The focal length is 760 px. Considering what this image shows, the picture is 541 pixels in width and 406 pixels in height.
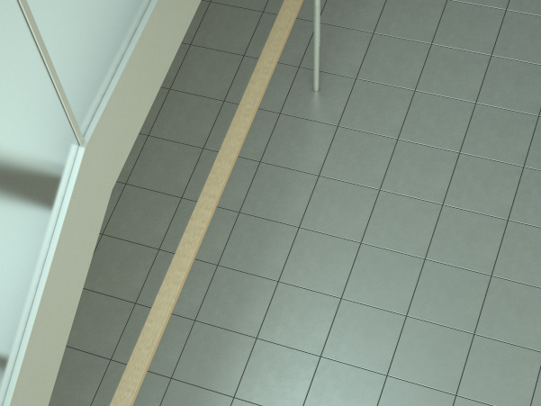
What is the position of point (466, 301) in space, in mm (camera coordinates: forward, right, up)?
(3726, 935, -463)

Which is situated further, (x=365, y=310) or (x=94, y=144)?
(x=365, y=310)

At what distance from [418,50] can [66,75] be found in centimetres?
286

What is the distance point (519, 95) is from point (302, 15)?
4.25 ft

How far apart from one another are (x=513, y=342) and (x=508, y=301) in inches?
8.5

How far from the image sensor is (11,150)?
1914 millimetres

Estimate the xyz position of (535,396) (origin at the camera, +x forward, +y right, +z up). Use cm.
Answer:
(343, 120, -86)

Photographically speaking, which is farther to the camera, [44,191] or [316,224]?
[316,224]

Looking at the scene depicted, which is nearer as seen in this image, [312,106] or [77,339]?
[77,339]

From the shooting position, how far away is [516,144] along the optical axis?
166 inches

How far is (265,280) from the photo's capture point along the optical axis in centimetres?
385

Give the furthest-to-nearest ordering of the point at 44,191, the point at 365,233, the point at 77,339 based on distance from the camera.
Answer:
the point at 365,233, the point at 77,339, the point at 44,191

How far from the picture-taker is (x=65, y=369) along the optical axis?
3.63 m

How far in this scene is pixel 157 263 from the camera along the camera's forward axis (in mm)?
3947

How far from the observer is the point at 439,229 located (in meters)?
3.96

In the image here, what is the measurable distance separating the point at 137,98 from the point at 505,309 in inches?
81.9

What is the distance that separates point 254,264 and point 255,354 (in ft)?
1.62

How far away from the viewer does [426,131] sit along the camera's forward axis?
430cm

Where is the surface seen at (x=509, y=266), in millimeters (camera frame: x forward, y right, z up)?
(3819, 1150, -312)

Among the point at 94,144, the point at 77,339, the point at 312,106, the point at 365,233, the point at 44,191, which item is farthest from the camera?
the point at 312,106

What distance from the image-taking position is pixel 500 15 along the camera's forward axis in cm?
471

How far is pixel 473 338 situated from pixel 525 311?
28cm

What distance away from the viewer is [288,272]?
387 centimetres
